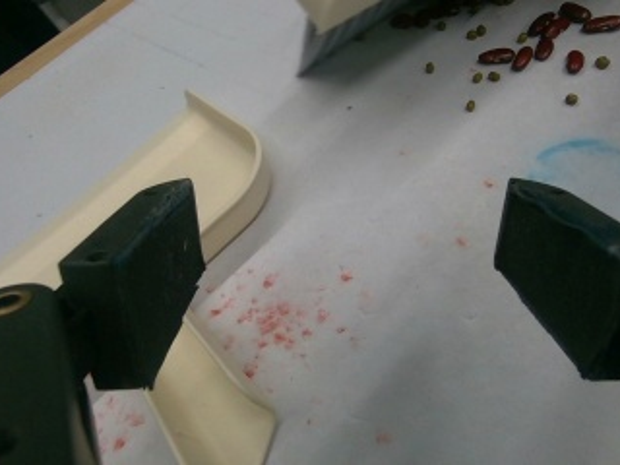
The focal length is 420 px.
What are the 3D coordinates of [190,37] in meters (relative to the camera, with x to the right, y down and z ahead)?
(-0.086, -0.140, 0.306)

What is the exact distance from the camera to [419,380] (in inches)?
5.30

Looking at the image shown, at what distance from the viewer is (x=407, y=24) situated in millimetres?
238

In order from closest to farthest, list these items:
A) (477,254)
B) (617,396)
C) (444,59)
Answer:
(617,396)
(477,254)
(444,59)

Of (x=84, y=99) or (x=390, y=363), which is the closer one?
(x=390, y=363)

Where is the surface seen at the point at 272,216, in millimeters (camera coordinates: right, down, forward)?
(-17, -7, 191)

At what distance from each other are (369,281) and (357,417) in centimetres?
4.8

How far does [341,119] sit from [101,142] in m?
0.15

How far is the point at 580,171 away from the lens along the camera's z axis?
0.16 metres

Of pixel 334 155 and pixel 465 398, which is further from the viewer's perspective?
pixel 334 155

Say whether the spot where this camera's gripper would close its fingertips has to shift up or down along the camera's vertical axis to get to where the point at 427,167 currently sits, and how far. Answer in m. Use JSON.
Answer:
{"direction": "up", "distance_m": 0.024}

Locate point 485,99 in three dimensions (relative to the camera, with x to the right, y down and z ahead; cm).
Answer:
(8.1, -6.1, 19.1)

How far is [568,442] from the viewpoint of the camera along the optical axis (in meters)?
0.11

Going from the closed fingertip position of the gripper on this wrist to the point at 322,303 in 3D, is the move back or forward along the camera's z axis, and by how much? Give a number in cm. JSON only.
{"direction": "forward", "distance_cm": 5.2}

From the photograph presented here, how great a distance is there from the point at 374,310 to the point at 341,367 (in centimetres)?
2.3

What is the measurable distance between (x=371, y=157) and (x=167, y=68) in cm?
17.8

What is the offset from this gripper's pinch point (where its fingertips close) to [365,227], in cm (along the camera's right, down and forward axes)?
(1.4, 0.3, 6.5)

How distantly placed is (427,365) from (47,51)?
44.6 centimetres

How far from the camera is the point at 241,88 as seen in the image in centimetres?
25.2

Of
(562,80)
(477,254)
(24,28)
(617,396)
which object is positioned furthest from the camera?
(24,28)

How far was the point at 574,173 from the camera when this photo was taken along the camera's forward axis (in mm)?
157

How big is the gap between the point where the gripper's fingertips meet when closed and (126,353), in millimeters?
58

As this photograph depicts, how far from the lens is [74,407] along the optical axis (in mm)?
53

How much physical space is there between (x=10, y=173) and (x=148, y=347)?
0.846ft

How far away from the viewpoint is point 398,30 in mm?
239

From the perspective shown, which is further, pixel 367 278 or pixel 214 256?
pixel 214 256

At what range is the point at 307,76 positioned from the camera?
0.788 feet
